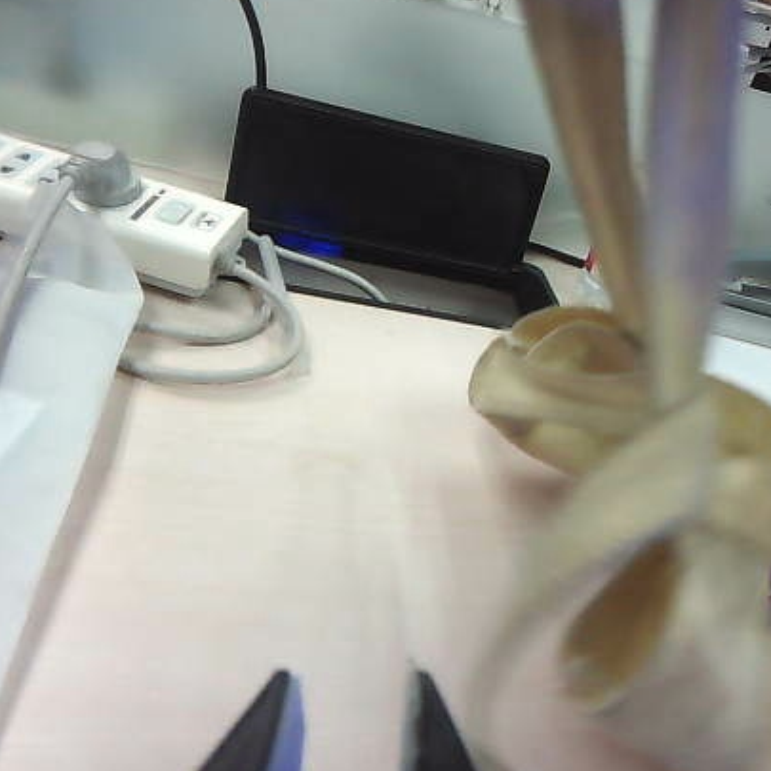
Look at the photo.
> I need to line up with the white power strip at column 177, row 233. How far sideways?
I'd say 0.137 m left.
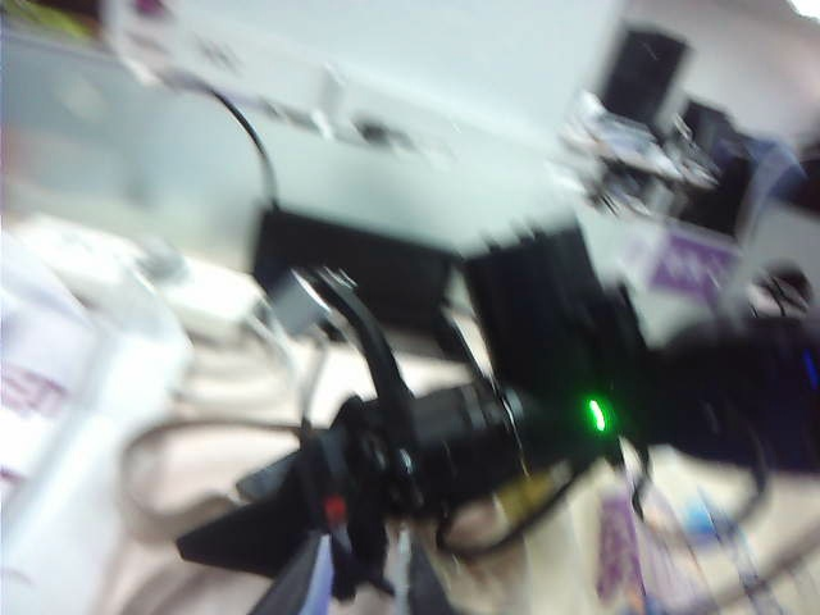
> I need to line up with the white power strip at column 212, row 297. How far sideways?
I'd say 0.168 m left.
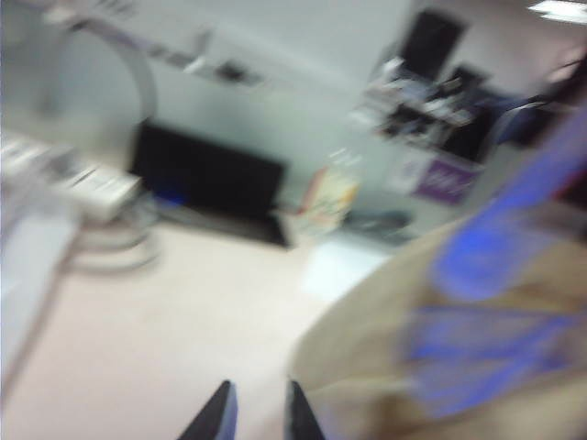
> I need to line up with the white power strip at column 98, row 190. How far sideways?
I'd say 0.220 m left.
